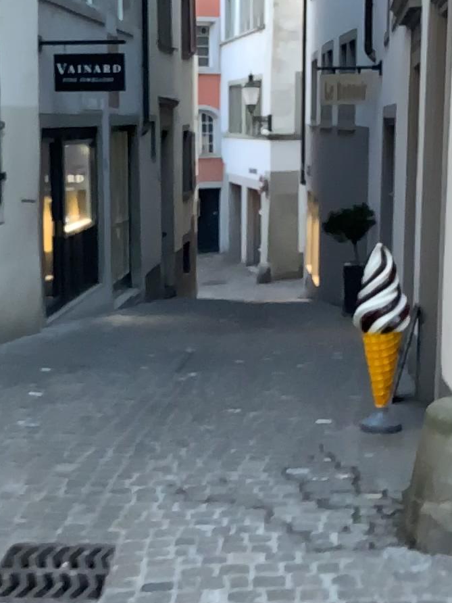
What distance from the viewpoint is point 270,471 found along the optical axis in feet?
15.1

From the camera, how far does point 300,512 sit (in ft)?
13.4

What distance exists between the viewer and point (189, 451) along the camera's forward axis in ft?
16.2

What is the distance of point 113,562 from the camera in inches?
143
